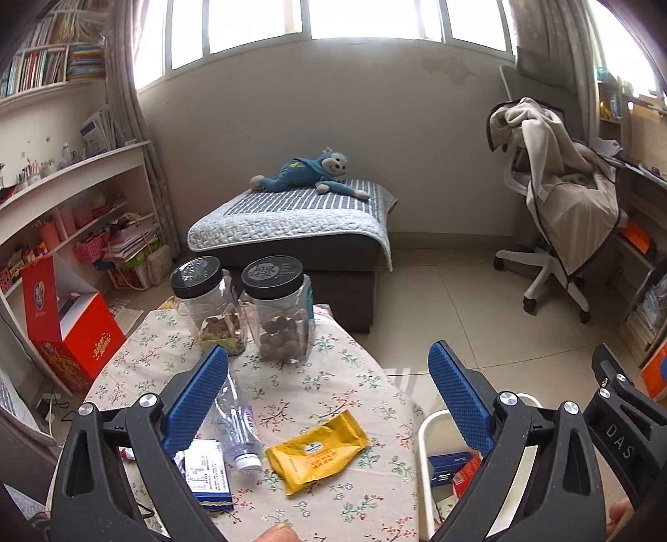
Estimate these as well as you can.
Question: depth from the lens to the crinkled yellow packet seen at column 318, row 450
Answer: 11.1 inches.

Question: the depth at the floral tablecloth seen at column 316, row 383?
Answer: I'd say 15.0 inches.

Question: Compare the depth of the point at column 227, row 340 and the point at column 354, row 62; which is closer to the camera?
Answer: The point at column 227, row 340 is closer to the camera.

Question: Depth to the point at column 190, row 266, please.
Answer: Depth: 15.6 inches.

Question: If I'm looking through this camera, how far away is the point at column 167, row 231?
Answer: Somewhere near 48.5 inches.

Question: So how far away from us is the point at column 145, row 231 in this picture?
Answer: The camera is 42.3 inches from the point at column 145, row 231.

